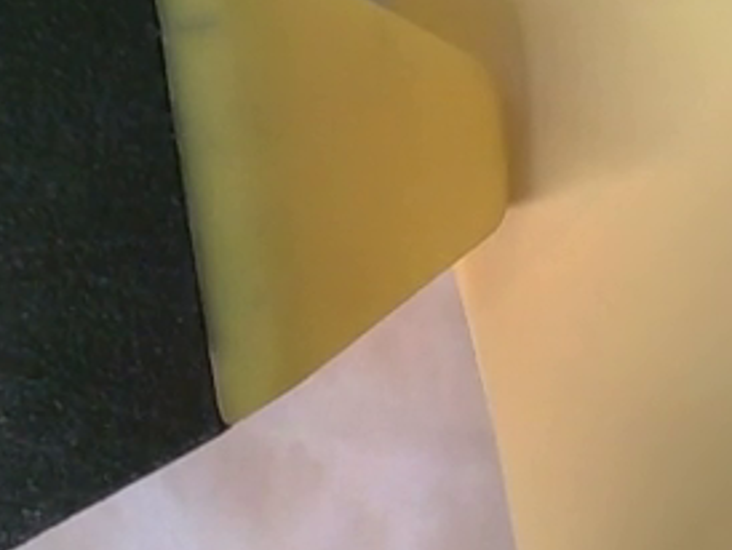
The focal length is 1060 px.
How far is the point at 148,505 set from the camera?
0.500 feet

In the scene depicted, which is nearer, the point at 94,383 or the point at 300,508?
the point at 94,383

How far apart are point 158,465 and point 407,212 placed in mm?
29

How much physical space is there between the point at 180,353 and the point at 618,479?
46 mm

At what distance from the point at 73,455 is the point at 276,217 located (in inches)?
0.82

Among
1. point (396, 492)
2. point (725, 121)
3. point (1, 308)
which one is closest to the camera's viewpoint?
point (1, 308)

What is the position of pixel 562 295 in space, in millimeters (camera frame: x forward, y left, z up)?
(101, -19, -2)

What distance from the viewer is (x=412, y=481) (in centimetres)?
11.6

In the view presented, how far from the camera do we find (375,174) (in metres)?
0.084

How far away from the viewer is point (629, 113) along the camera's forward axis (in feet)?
0.312

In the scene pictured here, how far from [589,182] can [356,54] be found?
0.028m

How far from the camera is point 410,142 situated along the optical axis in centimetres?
8.7

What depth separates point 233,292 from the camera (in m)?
0.073

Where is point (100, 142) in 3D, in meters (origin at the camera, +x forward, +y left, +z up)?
(0.068, 0.016, 0.008)

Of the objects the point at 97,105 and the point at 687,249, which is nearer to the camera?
the point at 97,105

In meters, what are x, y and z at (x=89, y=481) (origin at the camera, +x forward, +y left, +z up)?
(0.069, 0.017, -0.013)

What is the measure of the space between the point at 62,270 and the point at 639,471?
0.054 metres

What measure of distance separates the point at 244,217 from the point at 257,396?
0.041ft

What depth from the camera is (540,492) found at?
0.102m

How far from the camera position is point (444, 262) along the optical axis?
9.2cm

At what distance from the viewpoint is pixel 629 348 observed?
0.313 feet

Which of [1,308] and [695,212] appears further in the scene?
[695,212]

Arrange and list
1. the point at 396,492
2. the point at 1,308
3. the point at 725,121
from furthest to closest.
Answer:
the point at 396,492 → the point at 725,121 → the point at 1,308
